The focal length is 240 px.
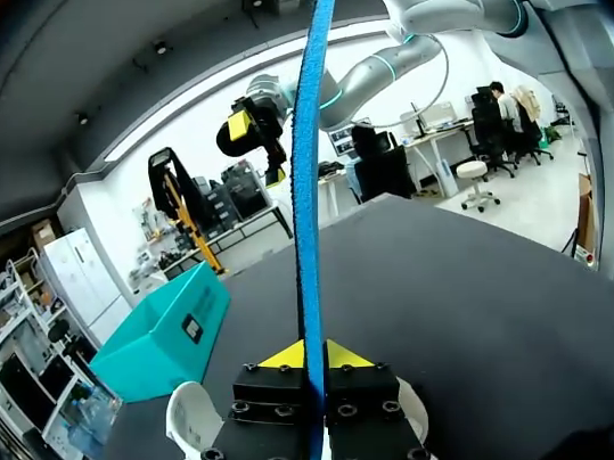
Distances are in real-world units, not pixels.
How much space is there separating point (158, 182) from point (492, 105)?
384.4 centimetres

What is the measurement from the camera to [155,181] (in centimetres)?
205.9

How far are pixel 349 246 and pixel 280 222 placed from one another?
2394mm

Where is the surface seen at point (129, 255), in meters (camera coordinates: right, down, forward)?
(-2.635, 0.315, 2.842)

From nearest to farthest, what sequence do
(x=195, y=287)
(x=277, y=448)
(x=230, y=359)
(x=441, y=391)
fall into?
(x=277, y=448)
(x=441, y=391)
(x=230, y=359)
(x=195, y=287)

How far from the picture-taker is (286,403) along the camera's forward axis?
2.61 inches

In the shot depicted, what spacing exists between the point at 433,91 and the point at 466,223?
362.1 centimetres

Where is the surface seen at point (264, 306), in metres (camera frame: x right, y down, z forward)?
(-0.101, 0.181, 0.546)

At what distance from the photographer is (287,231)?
308.8cm

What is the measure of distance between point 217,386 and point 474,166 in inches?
97.48

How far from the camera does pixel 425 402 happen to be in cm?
17.7

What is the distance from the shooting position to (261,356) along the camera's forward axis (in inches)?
14.77

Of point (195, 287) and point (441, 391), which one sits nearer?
point (441, 391)

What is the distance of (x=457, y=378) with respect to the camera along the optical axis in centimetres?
18.1

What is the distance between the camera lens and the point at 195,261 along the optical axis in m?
3.035

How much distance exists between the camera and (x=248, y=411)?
0.203 feet

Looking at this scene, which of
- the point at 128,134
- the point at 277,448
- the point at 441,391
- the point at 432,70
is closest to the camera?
the point at 277,448

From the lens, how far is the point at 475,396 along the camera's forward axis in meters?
0.149

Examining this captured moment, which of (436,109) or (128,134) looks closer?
(128,134)

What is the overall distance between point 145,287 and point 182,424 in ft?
10.551

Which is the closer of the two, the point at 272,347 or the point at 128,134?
the point at 272,347

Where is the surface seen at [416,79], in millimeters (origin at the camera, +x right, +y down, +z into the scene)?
(1600, -2325, 2845)

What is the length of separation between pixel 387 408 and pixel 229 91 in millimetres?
3467
